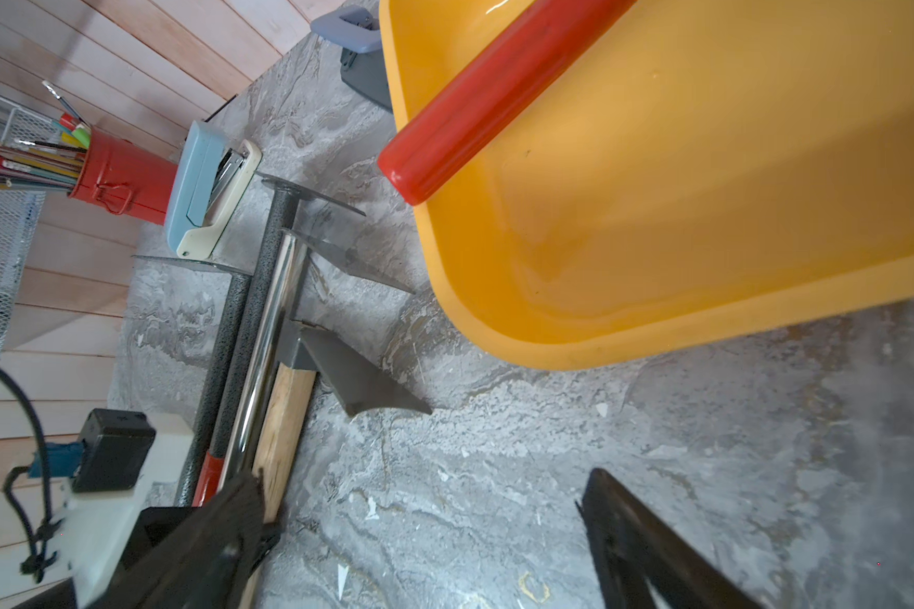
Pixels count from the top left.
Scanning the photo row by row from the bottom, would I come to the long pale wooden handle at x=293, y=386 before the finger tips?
No.
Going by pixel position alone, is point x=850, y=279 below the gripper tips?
No.
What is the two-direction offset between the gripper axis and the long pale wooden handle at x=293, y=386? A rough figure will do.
Move the gripper 4 inches left and 3 inches down.
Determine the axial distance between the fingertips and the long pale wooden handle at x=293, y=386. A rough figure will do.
5 inches or so.
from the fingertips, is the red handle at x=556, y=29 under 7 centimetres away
no
